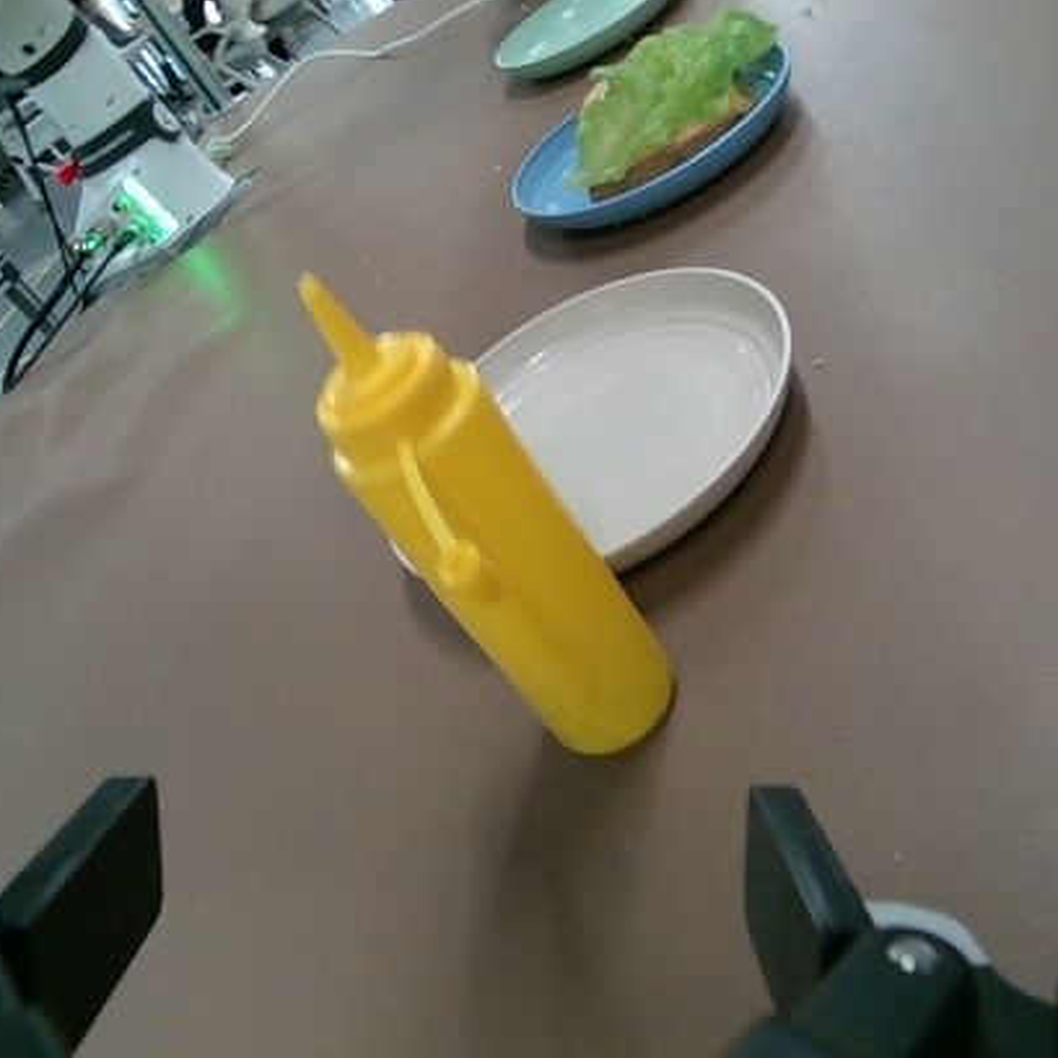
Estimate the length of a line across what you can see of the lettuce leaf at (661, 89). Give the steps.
Physical span ≈ 14.4 cm
Edges: (578, 141), (771, 23)
Span in pixels = sqrt((771 - 578)^2 + (141 - 23)^2) = 226 px
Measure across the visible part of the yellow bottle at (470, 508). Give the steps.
Physical span ≈ 4.3 cm
Edges: (404, 554), (533, 467)
Span in pixels = sqrt((533 - 404)^2 + (554 - 467)^2) = 156 px
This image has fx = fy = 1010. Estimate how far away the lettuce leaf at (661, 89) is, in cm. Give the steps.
Distance = focal length * physical span / span in pixels = 1010 * 14.4 / 226 = 64.4 cm
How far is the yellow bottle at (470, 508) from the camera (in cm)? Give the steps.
Distance = focal length * physical span / span in pixels = 1010 * 4.3 / 156 = 27.8 cm
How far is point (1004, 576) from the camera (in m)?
0.304
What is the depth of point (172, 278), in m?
1.081
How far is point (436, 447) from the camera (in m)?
0.256
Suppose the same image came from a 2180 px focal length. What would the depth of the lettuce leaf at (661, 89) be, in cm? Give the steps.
Distance = focal length * physical span / span in pixels = 2180 * 14.4 / 226 = 138.9 cm
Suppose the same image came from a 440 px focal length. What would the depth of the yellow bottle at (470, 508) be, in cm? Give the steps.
Distance = focal length * physical span / span in pixels = 440 * 4.3 / 156 = 12.1 cm
